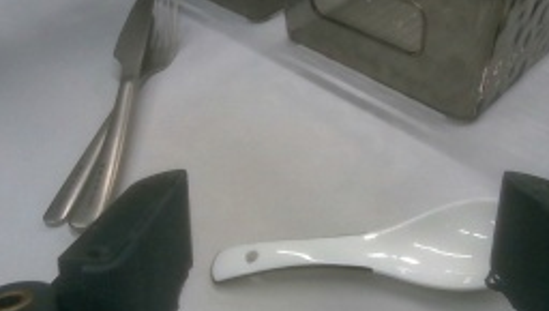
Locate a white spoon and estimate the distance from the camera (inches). 382,249, 7.9 in
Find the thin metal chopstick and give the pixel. Not in frame.
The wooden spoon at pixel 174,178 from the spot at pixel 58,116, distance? No wooden spoon in this image.
